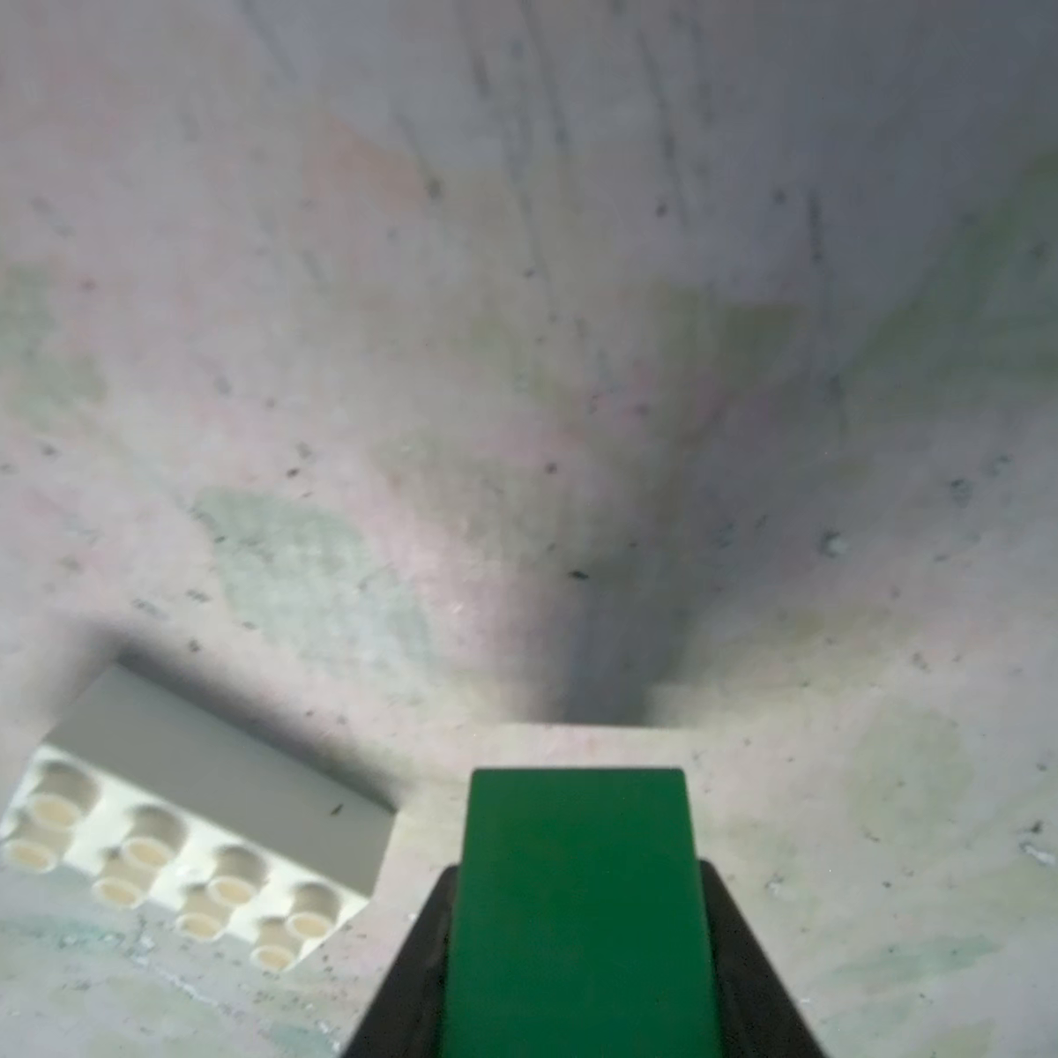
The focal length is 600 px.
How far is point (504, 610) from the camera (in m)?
0.105
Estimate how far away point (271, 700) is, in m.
0.119
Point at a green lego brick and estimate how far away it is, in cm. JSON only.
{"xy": [575, 825], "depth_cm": 8.0}
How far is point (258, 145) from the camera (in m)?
0.072
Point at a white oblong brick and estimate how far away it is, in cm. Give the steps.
Pixel: (204, 825)
Endpoints: (41, 742), (360, 912)
Size in the image = √((360 − 41)² + (912 − 742)²) = 361 px
Actual size ≈ 6.4 cm
Depth = focal length × actual size ÷ size in the image = 600 × 6.4 ÷ 361 = 10.6 cm
